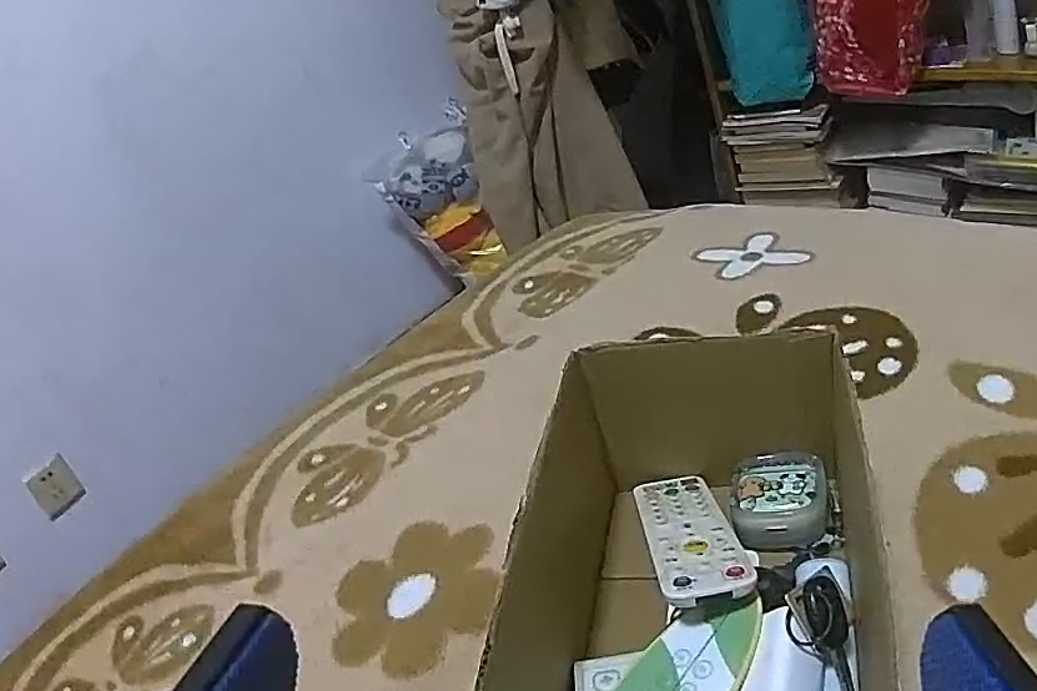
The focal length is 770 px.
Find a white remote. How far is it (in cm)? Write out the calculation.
Pixel: (699, 560)
Opposite edges: (651, 552), (731, 529)
Size in the image = √((731 − 651)² + (552 − 529)²) = 83 px
Actual size ≈ 4.0 cm
Distance = focal length × actual size ÷ size in the image = 770 × 4.0 ÷ 83 = 37.1 cm
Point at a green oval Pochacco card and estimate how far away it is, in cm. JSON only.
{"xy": [679, 690], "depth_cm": 31.1}
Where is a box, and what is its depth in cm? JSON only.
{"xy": [637, 414], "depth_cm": 43.3}
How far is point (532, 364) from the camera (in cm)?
62.5
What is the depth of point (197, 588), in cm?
49.8
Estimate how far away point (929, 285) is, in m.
0.57
